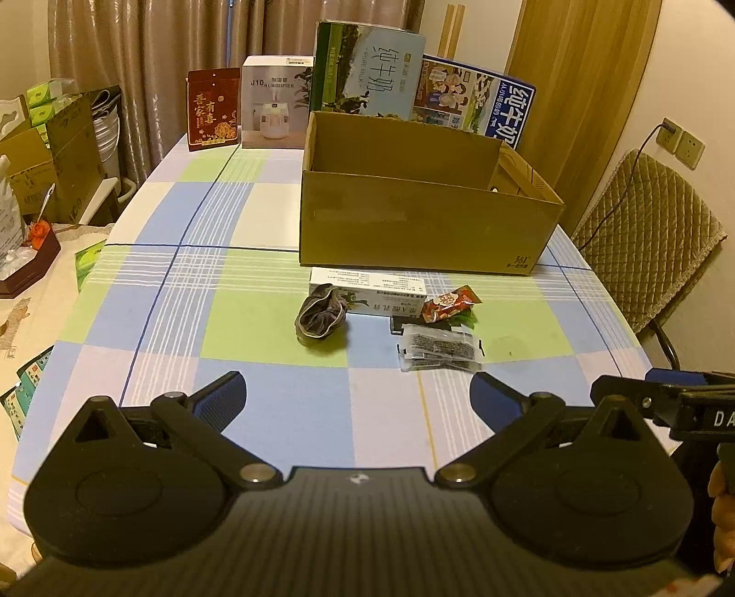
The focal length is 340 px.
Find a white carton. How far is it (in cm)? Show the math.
Position in the image: (368, 293)
Edge pixels: (365, 313), (370, 271)
Size in pixels = √((370 - 365)² + (313 - 271)²) = 42 px
Actual size ≈ 4.7 cm
Distance = focal length · actual size / size in pixels = 340 · 4.7 / 42 = 38.0 cm
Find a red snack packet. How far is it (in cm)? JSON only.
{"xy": [460, 299], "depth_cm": 38.1}
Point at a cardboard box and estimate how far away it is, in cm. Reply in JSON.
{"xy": [394, 194], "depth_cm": 35.8}
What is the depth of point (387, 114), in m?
0.630
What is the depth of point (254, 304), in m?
0.371
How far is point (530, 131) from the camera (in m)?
0.787
